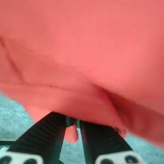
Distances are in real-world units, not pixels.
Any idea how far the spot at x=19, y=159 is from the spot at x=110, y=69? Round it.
Straight line: 3 inches.
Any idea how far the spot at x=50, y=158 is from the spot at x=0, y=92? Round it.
Straight line: 4 inches.
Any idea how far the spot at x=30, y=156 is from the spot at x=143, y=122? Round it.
Straight line: 4 inches.
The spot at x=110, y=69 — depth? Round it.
The spot at x=110, y=69 sits about 4 inches away.
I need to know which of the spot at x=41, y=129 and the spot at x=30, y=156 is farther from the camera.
The spot at x=41, y=129, I'd say.
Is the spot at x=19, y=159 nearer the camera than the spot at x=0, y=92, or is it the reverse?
The spot at x=19, y=159, I think.
